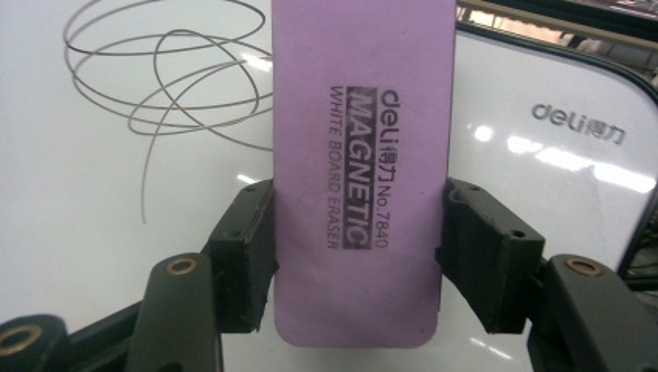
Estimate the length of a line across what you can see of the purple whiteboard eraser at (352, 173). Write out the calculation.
Real size: about 4.7 cm
Edge pixels: (275, 173), (446, 173)
Apparent size = 446 - 275 = 171 px
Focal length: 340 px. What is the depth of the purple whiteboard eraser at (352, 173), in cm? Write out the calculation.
Distance = focal length * real size / apparent size = 340 * 4.7 / 171 = 9.3 cm
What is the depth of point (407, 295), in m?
0.100
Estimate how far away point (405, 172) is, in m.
0.093
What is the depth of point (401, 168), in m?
0.092
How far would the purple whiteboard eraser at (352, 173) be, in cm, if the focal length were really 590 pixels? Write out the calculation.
Distance = focal length * real size / apparent size = 590 * 4.7 / 171 = 16.2 cm
